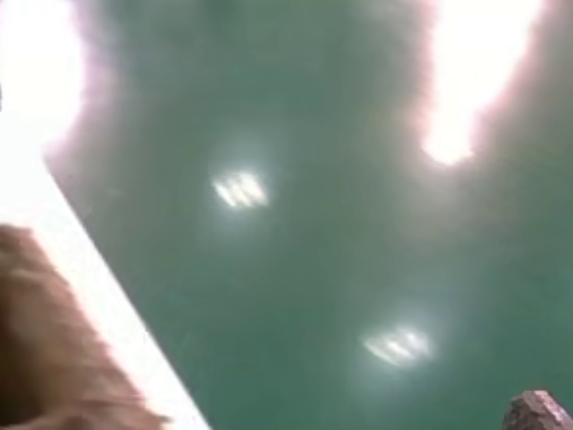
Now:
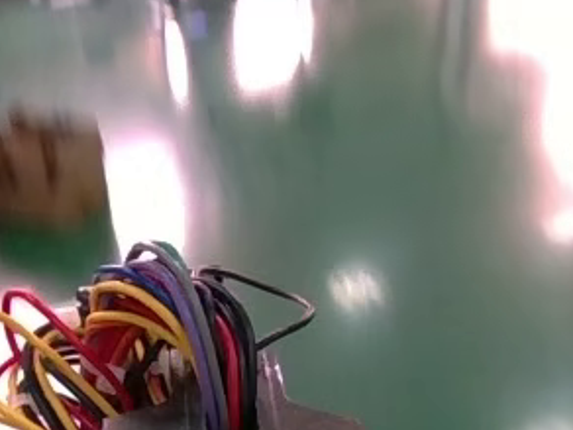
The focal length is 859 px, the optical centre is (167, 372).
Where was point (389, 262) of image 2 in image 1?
[273, 154]
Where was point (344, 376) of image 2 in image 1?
[212, 249]
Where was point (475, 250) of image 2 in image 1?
[353, 148]
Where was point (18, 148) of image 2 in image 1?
out of view
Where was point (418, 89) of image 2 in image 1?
out of view
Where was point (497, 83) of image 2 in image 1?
out of view
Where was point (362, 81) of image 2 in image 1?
out of view
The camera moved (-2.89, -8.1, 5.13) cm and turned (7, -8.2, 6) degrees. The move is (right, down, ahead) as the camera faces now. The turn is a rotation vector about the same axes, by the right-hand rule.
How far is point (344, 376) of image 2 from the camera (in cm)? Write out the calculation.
Same point in image 1: (212, 249)
Lens distortion: small
Without the rotation = (212, 249) rotated by (-7, 8.2, -6) degrees = (328, 343)
Parallax in y = 343 − 376 = -33 px
Pixels from centre = 343 − 372 = -29 px
Depth = (focal length × move down − pixels from centre × move ahead) / parallax = (859 × (-8.1) − (-29) × 5.13) / (-33) = (-6957.9 − (-148.77)) / (-33) = -6809.13 / (-33) = 206.3 cm
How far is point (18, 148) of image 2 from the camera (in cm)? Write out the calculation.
Same point in image 1: out of view, so can't triangulate
Depth ≈ 298.9 cm
